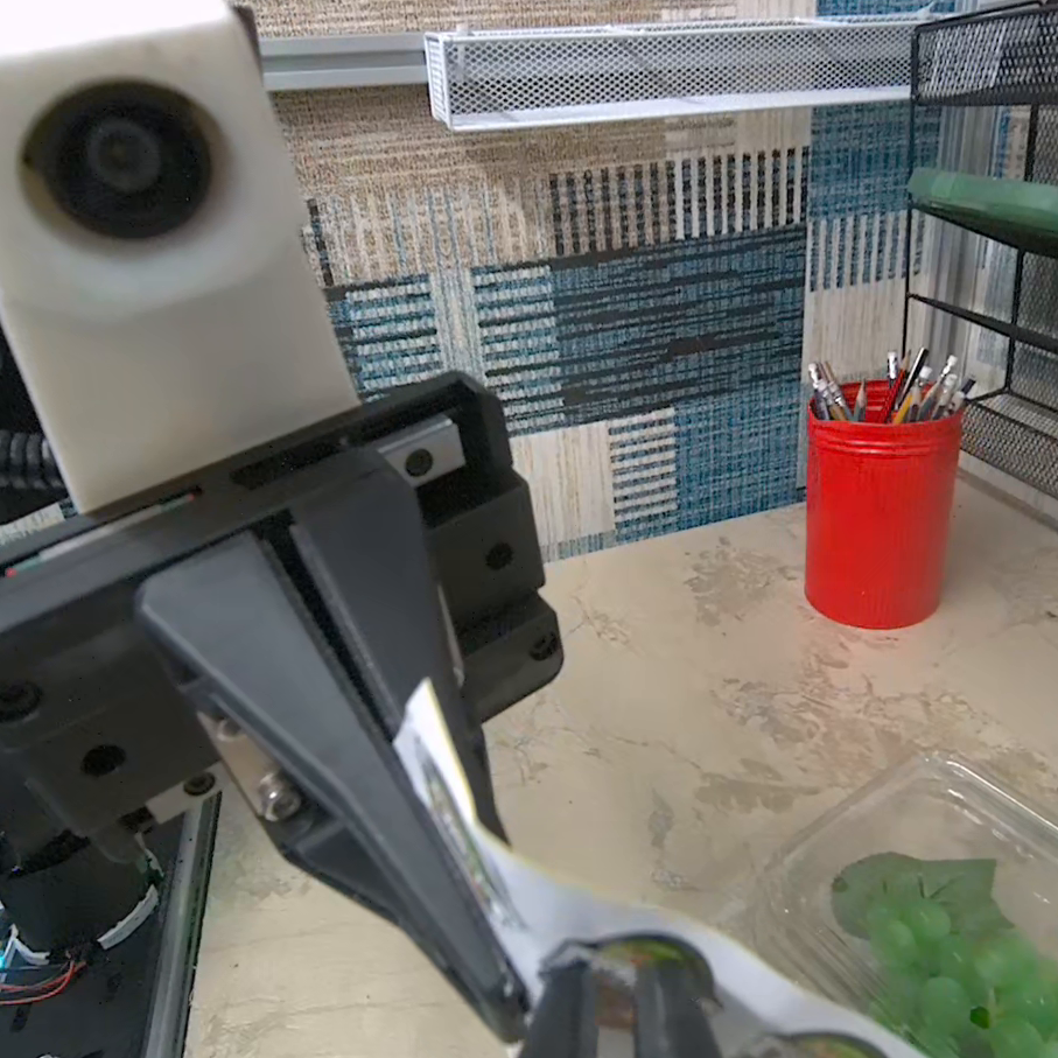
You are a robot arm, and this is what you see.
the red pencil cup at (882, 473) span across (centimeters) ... 10.2
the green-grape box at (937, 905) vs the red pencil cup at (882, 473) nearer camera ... green-grape box
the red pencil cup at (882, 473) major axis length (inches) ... 6.0
